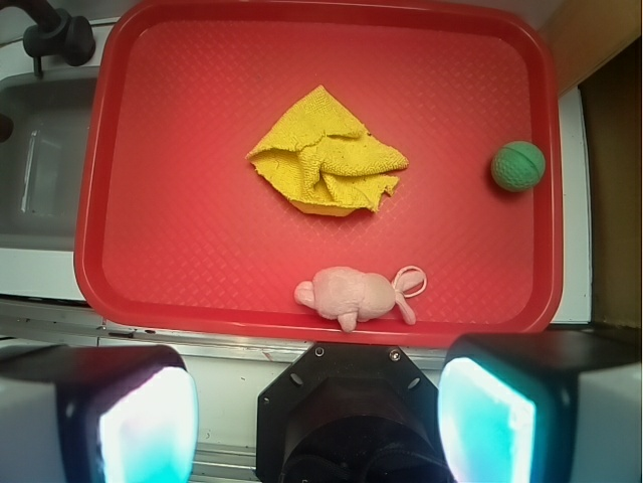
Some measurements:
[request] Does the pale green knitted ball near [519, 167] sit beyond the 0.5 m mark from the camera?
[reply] Nope
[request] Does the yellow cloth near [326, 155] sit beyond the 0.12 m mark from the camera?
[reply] Yep
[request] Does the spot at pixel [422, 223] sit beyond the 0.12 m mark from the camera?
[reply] Yep
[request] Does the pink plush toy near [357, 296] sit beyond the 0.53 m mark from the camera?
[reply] Nope
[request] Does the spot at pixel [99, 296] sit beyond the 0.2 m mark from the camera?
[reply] Yep
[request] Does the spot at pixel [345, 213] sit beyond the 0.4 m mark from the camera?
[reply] Nope
